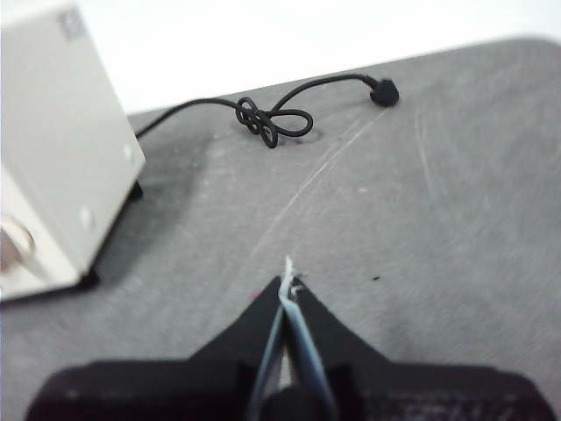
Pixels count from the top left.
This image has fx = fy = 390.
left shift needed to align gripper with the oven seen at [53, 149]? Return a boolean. true
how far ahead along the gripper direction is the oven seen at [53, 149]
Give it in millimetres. 186 mm
